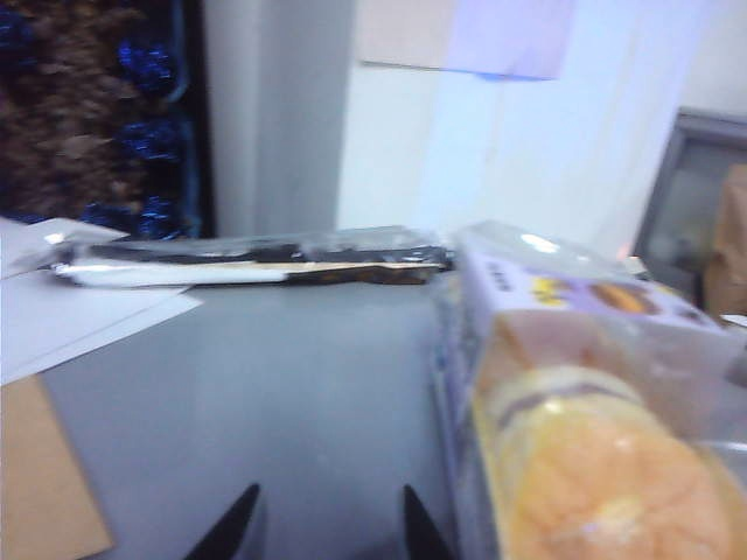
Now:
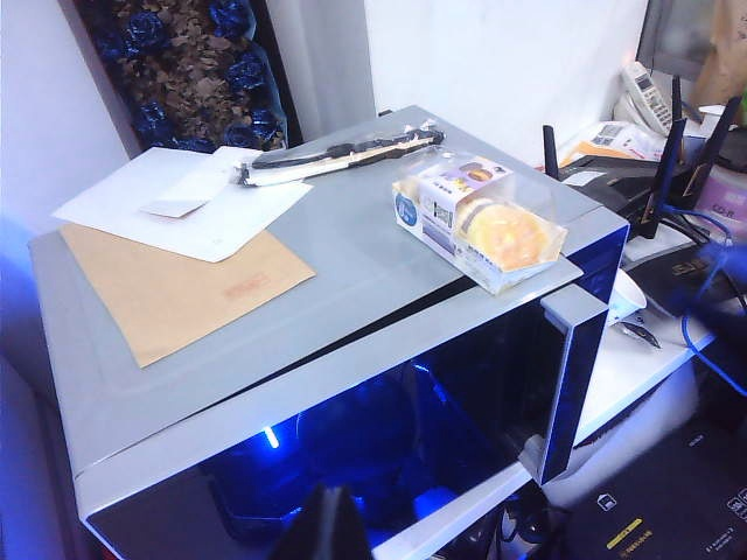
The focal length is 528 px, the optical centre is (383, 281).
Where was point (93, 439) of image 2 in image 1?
out of view
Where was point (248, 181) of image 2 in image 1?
[63, 269]
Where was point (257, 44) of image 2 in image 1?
[182, 111]
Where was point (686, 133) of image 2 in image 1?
hidden
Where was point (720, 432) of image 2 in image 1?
out of view
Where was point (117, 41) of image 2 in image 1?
out of view
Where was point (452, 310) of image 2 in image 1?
out of view
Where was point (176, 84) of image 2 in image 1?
[29, 127]
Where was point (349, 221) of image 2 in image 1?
[265, 385]
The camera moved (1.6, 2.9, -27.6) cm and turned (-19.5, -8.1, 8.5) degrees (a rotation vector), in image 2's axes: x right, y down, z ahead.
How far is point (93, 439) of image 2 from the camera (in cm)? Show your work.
Same point in image 1: out of view, so can't triangulate
Estimated depth ≈ 33.0 cm
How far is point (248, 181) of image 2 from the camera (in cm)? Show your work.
Same point in image 1: (63, 269)
Lens distortion: small
Corrected for the turn = (63, 269) rotated by (19.5, 8.1, -8.5) degrees = (133, 132)
Shift in x = 133 - 248 = -115 px
Pixels from centre = 133 - 383 = -250 px
Depth = (focal length × move right - pixels from centre × move ahead) / shift = (528 × 1.6 - (-250) × (-27.6)) / (-115) = (844.8 - 6900) / (-115) = -6055.2 / (-115) = 52.7 cm
